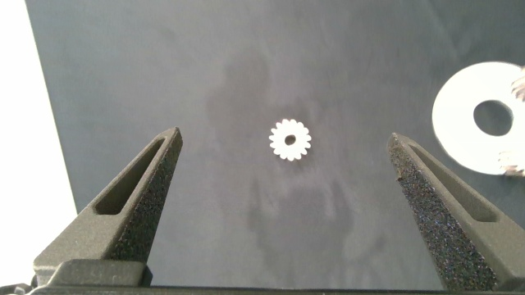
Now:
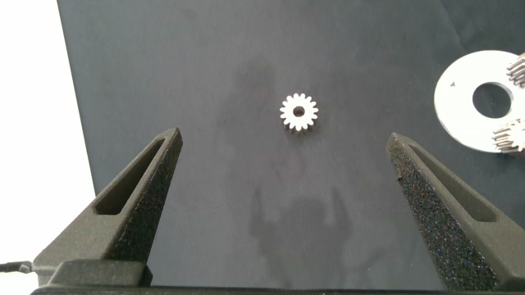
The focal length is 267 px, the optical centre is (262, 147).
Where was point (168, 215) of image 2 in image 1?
[158, 253]
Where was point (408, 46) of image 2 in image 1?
[402, 61]
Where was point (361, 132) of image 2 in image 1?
[357, 156]
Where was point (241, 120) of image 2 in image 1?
[230, 149]
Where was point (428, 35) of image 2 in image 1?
[423, 49]
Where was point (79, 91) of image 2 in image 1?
[56, 122]
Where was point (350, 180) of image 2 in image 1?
[348, 209]
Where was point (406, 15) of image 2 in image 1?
[399, 28]
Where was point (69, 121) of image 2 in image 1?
[47, 156]
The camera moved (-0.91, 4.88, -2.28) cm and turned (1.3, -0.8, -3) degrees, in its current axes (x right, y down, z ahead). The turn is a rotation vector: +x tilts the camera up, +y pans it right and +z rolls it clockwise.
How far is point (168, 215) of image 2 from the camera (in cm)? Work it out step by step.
Match in image 1: (158, 253)
Lens distortion: small
Corrected for the turn = (158, 253) rotated by (-1.3, 0.8, 3) degrees = (156, 254)
Shift in y = 254 - 215 = 39 px
Pixels from centre = 254 - 147 = 107 px
Depth = (focal length * move down - pixels from centre * move ahead) / shift = (267 * 4.88 - 107 * (-2.28)) / 39 = (1302.96 - (-243.96)) / 39 = 1546.92 / 39 = 39.7 cm
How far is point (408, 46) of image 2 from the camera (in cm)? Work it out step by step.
Match in image 1: (402, 61)
Lens distortion: small
Corrected for the turn = (402, 61) rotated by (-1.3, 0.8, 3) degrees = (410, 75)
Shift in y = 75 - 46 = 29 px
Pixels from centre = 75 - 147 = -72 px
Depth = (focal length * move down - pixels from centre * move ahead) / shift = (267 * 4.88 - (-72) * (-2.28)) / 29 = (1302.96 - 164.16) / 29 = 1138.8 / 29 = 39.3 cm
